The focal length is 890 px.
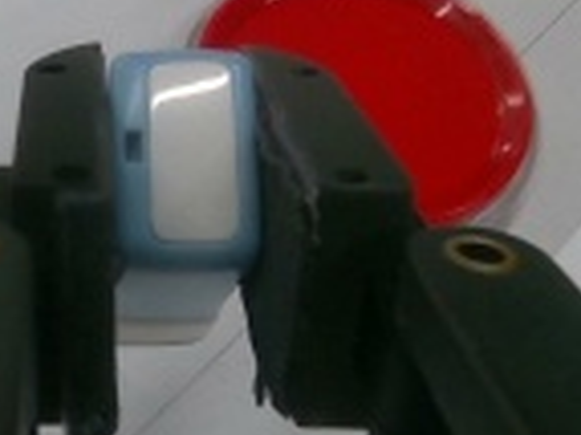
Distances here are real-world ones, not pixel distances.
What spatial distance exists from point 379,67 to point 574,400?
0.492ft

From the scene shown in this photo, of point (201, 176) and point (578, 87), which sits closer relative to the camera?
point (201, 176)

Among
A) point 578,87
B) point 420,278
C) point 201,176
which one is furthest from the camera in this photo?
point 578,87

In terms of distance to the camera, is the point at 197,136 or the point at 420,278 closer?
the point at 420,278

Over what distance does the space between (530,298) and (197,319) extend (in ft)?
0.17

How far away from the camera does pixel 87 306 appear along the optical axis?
0.278 feet

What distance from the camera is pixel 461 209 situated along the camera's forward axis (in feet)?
0.63

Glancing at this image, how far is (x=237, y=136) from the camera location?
10.4 centimetres

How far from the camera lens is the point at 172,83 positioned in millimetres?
104

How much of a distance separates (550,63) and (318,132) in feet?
0.51

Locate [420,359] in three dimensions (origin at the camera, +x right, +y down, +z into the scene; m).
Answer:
(0.011, 0.012, 0.079)

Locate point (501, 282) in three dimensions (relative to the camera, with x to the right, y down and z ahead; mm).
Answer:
(17, 5, 80)

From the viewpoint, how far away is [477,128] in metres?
0.20

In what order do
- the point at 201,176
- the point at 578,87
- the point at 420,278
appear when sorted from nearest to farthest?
the point at 420,278, the point at 201,176, the point at 578,87

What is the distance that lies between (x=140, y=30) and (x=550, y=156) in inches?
4.01

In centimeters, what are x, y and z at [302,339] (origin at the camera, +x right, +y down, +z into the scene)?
(0.1, 1.2, 9.1)

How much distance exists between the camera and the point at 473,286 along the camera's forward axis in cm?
7.9

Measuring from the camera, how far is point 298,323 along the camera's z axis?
9.1 centimetres

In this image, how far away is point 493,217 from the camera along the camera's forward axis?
209 millimetres

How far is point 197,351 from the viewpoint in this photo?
17.8cm

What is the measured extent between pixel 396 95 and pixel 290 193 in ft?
0.39

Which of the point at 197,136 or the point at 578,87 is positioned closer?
the point at 197,136

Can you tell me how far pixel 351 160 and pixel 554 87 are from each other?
0.509 feet
